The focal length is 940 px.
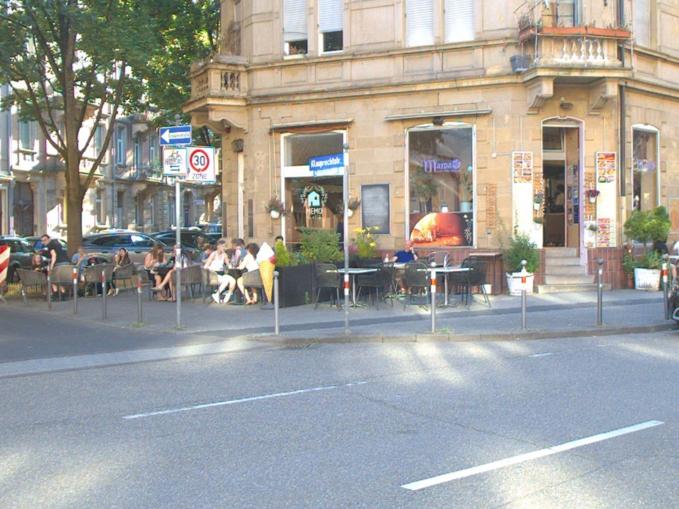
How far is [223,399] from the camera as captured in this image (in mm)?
9282

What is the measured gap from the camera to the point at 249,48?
24.8 metres

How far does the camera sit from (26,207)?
153ft

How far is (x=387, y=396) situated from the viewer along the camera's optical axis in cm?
909

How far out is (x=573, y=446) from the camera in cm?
670

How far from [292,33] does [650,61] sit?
29.6ft

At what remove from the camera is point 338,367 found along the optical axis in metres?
11.5

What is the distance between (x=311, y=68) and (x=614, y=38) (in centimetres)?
745

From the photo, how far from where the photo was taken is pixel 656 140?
23.4m

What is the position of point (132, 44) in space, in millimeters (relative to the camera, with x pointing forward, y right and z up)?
(21599, -4765, 4615)

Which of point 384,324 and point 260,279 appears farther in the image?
point 260,279

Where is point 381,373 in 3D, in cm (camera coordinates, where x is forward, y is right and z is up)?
(1083, 48, -131)

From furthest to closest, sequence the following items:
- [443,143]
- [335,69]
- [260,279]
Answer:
[443,143], [335,69], [260,279]

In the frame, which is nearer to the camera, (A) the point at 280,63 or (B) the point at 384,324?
(B) the point at 384,324

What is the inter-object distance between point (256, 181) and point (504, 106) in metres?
6.85

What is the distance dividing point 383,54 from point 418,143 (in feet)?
9.00

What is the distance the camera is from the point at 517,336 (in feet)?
47.4

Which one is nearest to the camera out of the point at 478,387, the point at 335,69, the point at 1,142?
the point at 478,387

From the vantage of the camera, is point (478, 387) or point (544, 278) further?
point (544, 278)

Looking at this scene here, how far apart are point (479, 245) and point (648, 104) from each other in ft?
18.2

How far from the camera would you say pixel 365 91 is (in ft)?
74.7

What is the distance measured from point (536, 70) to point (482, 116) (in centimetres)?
189

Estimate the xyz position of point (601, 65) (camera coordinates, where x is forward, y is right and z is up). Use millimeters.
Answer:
(20463, 5785, 3971)
